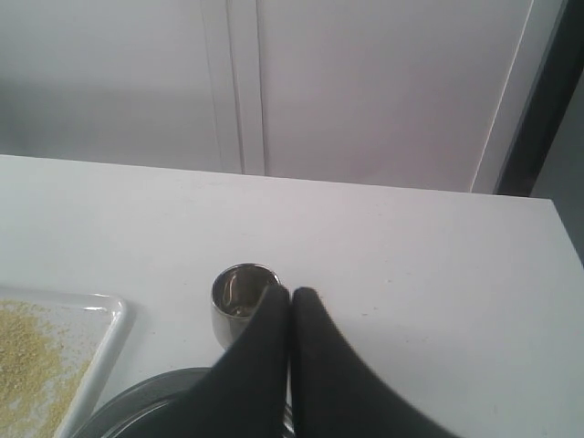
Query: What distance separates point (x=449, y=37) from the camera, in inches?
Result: Close to 37 inches.
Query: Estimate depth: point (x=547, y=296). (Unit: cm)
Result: 53 centimetres, roughly.
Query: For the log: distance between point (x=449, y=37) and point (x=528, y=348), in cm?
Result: Around 68 centimetres.
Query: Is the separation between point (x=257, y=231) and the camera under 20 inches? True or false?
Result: False
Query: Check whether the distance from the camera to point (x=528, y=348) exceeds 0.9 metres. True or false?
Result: False
